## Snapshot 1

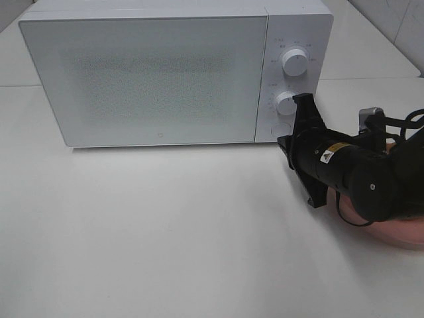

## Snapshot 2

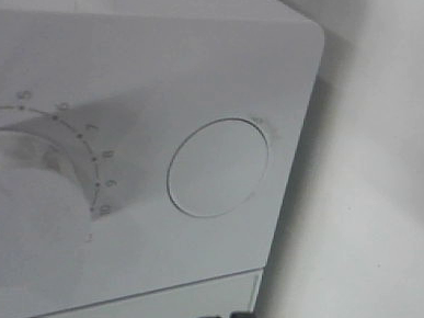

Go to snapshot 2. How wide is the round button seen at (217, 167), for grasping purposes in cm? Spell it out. three centimetres
